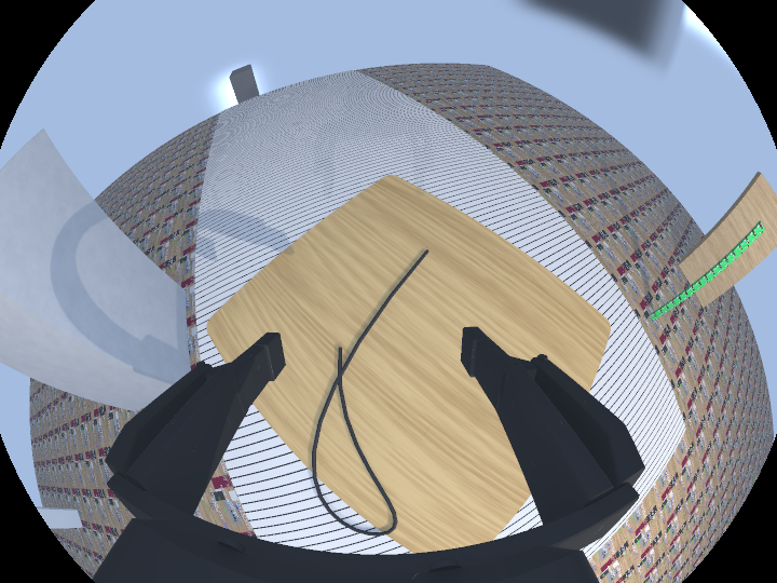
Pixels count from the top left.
[INFO] left/right shift for the point at <292, 266> (centimeters): 11.0 left
[INFO] left/right shift for the point at <305, 234> (centimeters): 10.1 left
[INFO] left/right shift for the point at <281, 424> (centimeters): 9.9 left
